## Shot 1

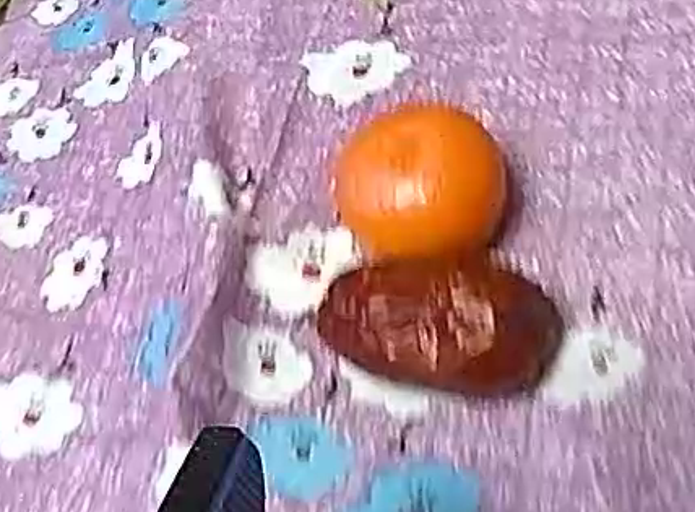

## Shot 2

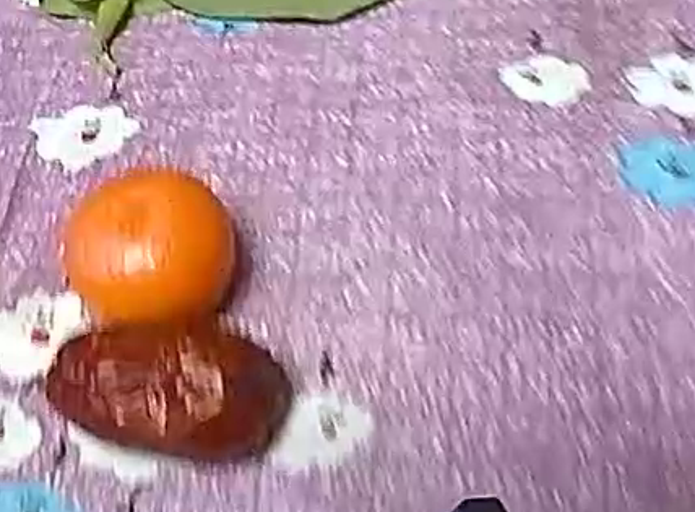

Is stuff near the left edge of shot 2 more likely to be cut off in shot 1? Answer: no
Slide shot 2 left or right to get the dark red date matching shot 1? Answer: right
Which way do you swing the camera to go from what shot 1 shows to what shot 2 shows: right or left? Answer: right
